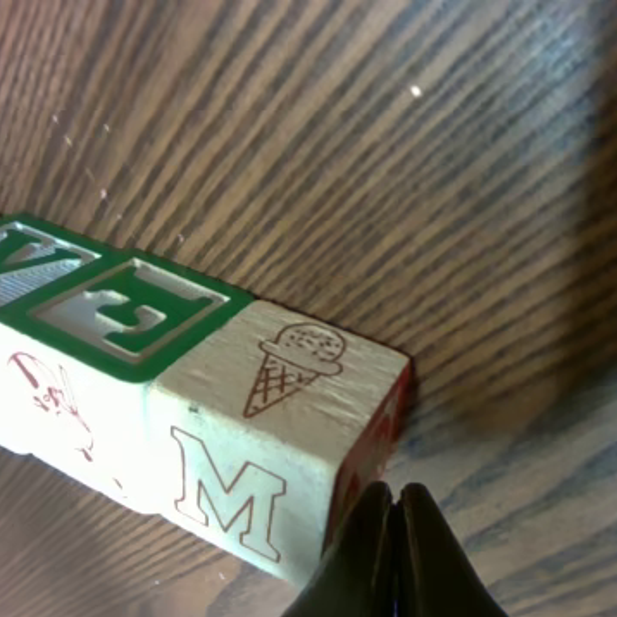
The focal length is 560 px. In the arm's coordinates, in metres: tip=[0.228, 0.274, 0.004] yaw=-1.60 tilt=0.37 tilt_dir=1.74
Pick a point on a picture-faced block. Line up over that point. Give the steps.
Picture-faced block: at (281, 393)
Where the gripper would land: (419, 455)
Gap right in the image ≈ -0.016 m
Gap up in the image ≈ 0.025 m
Image right, in the arm's axes = (cos(yaw), sin(yaw)) = (cos(-1.60), sin(-1.60)) = (-0.029, -1.000)
Image up, in the arm's axes = (-sin(yaw), cos(yaw)) = (1.000, -0.029)
Move = gap right × image right + gap up × image up = -0.016 × (-0.029, -1.000) + 0.025 × (1.000, -0.029) = (0.025, 0.015) m
Goal = tip + move = (0.228, 0.274) + (0.025, 0.015) = (0.253, 0.289) m
Distance to move = √(0.025² + 0.015²) = 0.029 m
Already lined up (within 0.02 m)? 0.029 ≥ 0.02, so no
